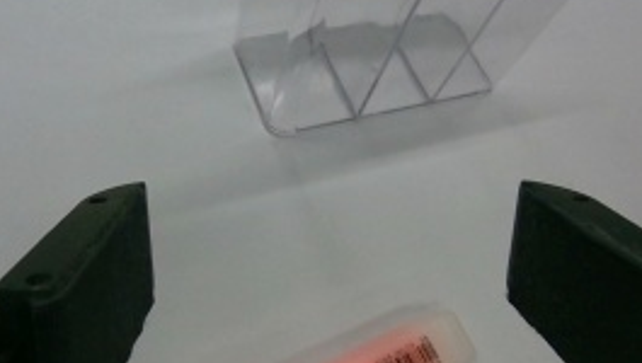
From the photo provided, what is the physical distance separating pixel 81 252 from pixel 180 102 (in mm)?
170

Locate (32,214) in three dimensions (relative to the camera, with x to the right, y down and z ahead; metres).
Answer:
(-0.109, 0.012, 0.191)

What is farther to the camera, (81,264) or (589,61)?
(589,61)

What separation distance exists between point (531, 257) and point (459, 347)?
114 mm

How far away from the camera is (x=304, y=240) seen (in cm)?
21.4

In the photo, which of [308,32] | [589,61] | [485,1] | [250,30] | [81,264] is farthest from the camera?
[589,61]

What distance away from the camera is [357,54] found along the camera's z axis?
20.1 cm

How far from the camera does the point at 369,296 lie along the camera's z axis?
20.9cm

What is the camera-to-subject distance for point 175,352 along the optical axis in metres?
0.181

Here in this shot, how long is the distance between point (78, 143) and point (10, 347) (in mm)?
163

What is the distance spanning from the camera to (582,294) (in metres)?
0.083

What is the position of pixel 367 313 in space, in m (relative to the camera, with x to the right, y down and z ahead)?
(0.017, 0.051, 0.205)

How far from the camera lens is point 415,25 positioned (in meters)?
0.199

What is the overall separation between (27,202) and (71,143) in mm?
30

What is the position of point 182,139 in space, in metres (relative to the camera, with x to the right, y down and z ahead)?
(-0.060, -0.018, 0.223)

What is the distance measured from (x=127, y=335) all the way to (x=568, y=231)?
0.072 meters

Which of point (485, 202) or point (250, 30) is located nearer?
point (250, 30)

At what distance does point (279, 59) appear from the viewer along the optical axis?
0.202 meters

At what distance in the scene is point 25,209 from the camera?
0.192 meters

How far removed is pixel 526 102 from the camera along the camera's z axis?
0.285 metres

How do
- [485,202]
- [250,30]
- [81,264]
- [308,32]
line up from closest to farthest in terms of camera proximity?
[81,264]
[308,32]
[250,30]
[485,202]

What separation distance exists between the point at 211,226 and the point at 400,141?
0.326ft

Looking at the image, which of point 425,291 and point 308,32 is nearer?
point 308,32
